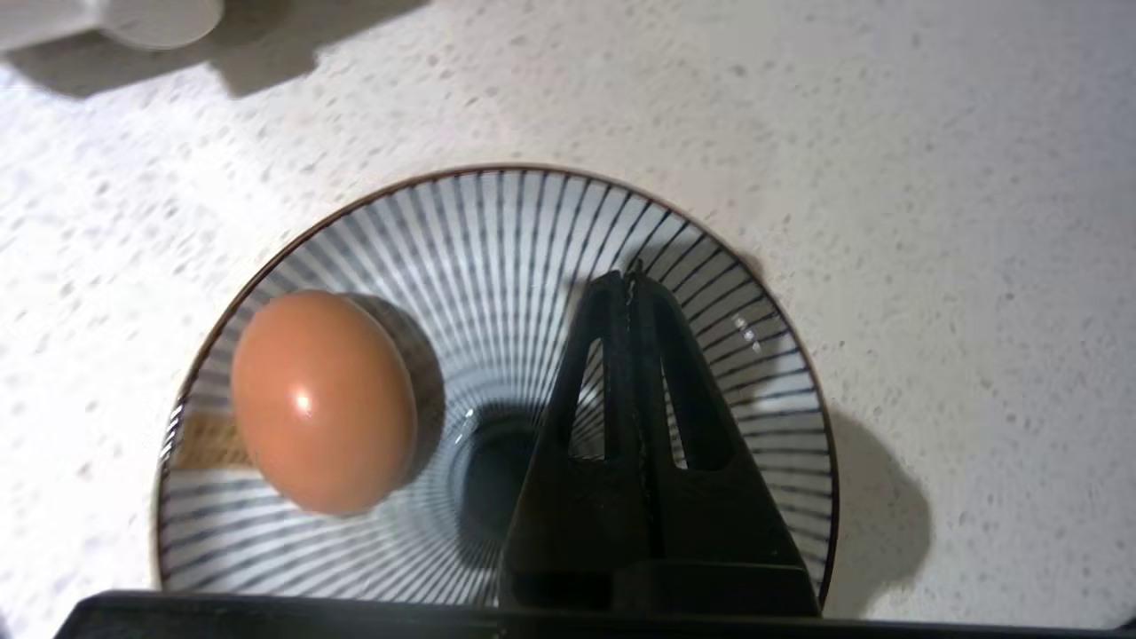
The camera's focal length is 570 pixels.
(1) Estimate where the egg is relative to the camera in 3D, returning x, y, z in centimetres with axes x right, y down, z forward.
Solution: (-5.7, 1.9, 13.4)
